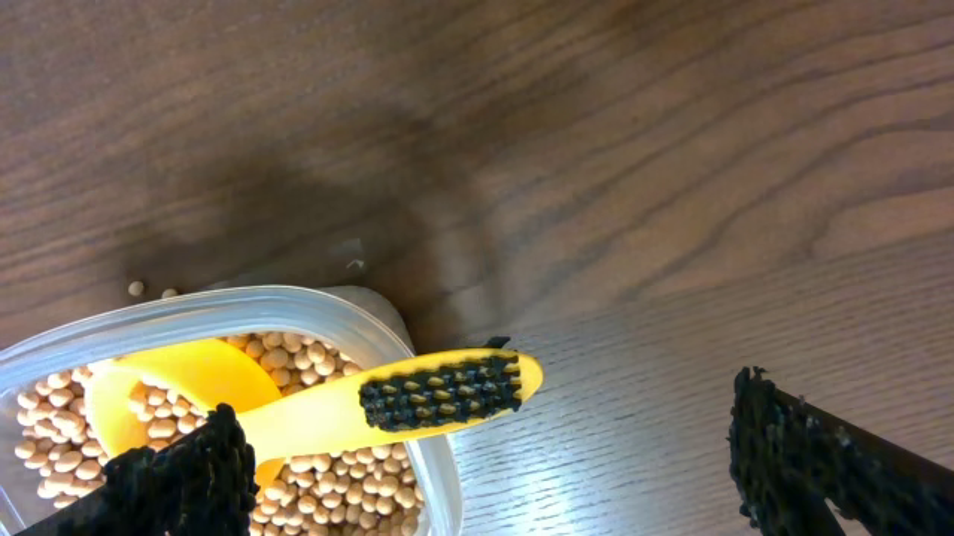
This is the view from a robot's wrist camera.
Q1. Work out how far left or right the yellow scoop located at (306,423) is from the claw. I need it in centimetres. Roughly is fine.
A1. left by 4 cm

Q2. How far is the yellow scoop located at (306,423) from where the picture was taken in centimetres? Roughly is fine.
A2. ~13 cm

